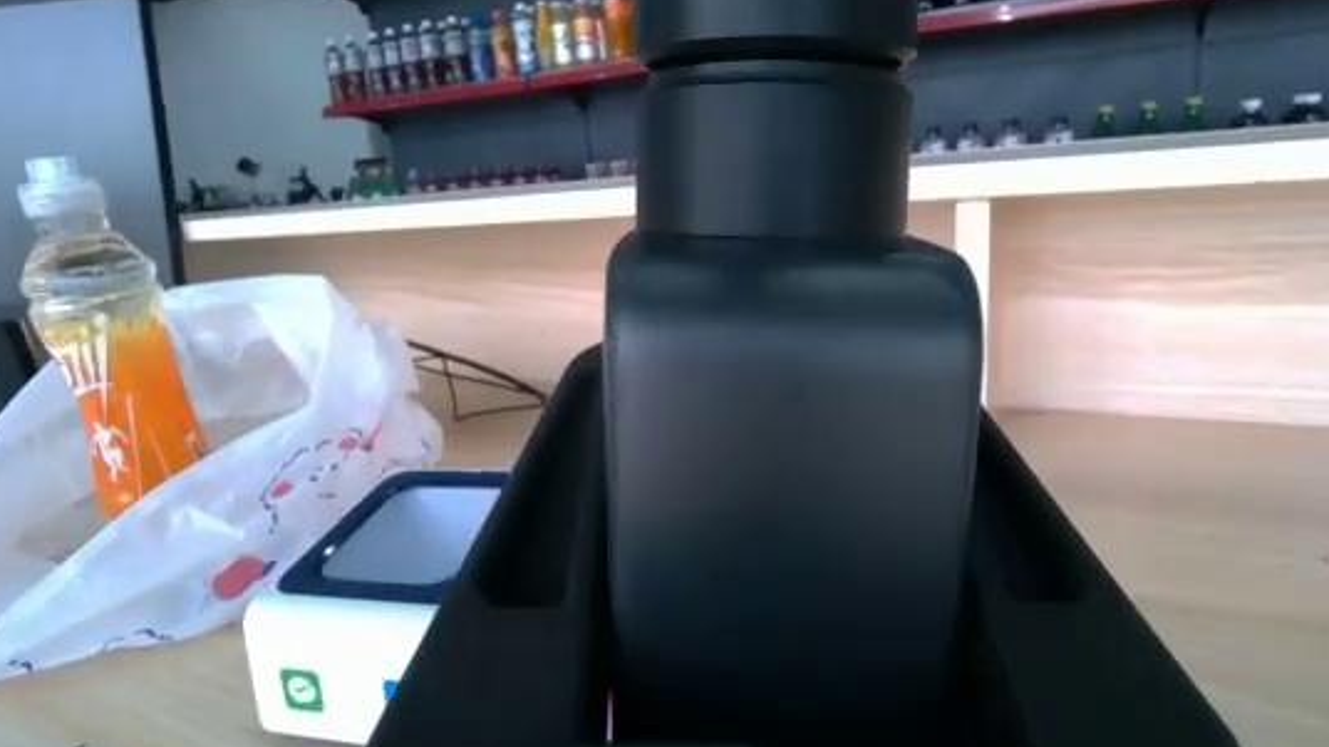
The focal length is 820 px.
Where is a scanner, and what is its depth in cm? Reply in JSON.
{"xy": [378, 616], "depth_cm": 28.6}
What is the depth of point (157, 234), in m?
0.73
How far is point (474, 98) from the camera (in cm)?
217.9
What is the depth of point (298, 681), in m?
0.30
